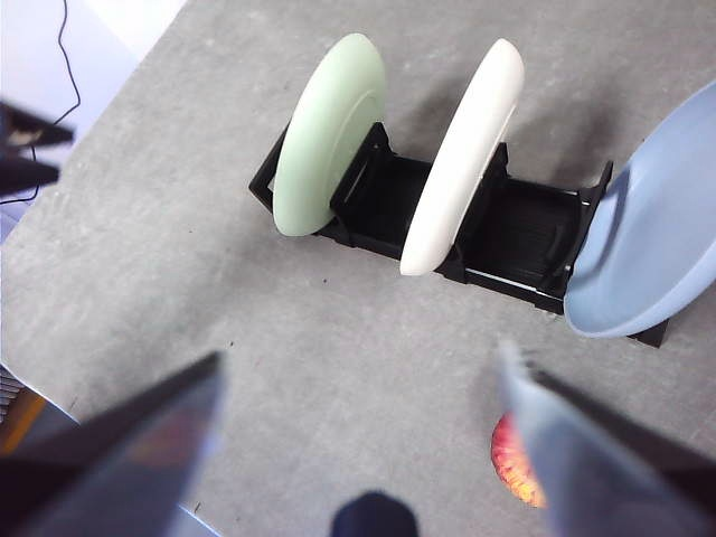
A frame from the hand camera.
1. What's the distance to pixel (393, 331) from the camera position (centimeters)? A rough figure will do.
49 centimeters.
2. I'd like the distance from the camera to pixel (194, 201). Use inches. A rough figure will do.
26 inches.
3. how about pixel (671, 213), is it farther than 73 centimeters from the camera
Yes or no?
No.
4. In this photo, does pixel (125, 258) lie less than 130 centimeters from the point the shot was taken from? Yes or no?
Yes.
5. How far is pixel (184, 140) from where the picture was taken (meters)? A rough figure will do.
0.73 meters.
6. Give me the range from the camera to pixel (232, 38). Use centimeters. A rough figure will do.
80 centimeters.
